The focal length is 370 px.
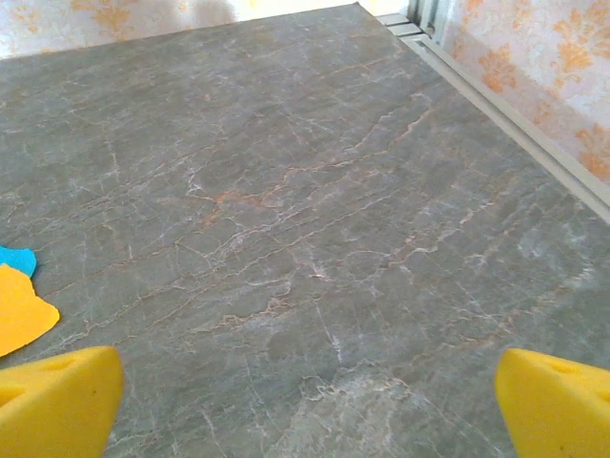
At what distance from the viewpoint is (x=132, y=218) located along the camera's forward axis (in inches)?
8.84

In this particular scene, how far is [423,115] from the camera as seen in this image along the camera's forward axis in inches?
11.21

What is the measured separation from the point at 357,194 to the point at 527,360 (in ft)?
0.508

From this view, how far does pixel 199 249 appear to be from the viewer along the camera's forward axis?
208 mm

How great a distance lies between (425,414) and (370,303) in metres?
0.054

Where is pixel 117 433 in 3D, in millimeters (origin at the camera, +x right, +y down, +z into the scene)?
(-78, 84, 150)

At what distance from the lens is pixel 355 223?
0.712 ft

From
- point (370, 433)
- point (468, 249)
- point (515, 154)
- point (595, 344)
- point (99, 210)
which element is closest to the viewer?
point (370, 433)

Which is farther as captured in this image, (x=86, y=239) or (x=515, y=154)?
(x=515, y=154)

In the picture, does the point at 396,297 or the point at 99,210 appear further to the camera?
the point at 99,210

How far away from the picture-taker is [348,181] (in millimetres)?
240

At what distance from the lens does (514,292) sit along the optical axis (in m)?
0.186

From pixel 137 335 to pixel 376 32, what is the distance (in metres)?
0.355

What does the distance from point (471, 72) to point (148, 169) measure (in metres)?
0.359

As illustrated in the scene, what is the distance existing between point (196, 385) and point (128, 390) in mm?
30

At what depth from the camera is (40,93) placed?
319 millimetres

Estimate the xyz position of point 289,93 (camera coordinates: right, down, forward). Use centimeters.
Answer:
(-1.6, -11.0, 30.9)

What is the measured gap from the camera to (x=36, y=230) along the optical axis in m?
0.220

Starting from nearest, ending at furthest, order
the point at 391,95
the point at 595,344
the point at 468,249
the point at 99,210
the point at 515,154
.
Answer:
1. the point at 595,344
2. the point at 468,249
3. the point at 99,210
4. the point at 515,154
5. the point at 391,95

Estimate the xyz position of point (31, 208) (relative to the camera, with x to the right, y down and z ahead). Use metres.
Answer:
(-0.174, -0.011, 0.231)

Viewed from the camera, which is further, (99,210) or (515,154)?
(515,154)

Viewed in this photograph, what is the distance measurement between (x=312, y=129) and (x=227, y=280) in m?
0.136

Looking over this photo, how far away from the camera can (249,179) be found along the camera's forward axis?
9.57 inches
